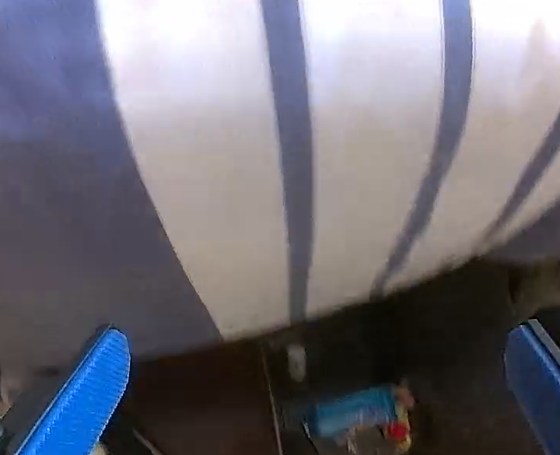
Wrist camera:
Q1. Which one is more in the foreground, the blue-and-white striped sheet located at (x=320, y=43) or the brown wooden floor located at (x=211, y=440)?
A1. The nearer one is the blue-and-white striped sheet.

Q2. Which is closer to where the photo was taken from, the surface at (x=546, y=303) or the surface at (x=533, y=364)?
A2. That's the surface at (x=533, y=364).

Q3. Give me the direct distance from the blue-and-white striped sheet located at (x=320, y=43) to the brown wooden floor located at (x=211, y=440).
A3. roughly 0.460 meters

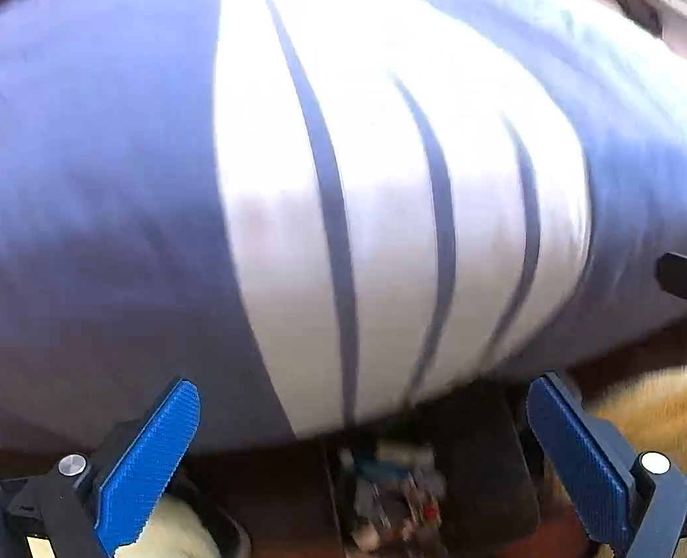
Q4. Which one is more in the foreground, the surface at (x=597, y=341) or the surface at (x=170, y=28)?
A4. The nearer one is the surface at (x=170, y=28).

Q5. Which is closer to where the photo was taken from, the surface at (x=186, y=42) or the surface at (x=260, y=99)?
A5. That's the surface at (x=260, y=99).

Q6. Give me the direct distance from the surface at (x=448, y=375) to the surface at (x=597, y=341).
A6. roughly 0.169 meters

